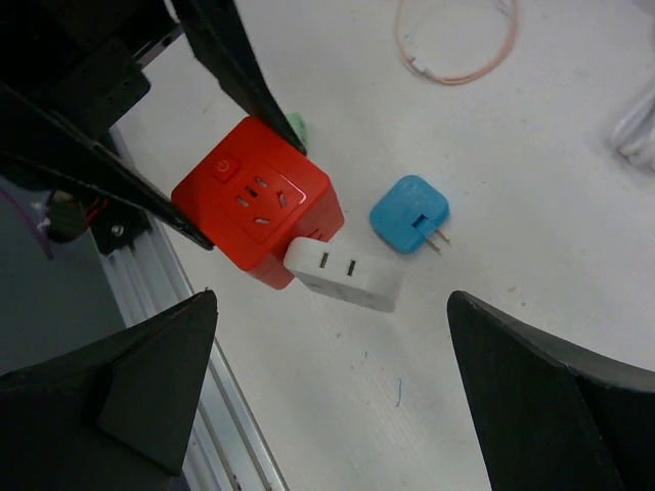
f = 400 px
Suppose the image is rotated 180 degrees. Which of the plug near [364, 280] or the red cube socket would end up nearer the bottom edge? the red cube socket
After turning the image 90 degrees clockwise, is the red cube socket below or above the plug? above
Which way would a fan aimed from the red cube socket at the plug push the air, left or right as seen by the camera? right
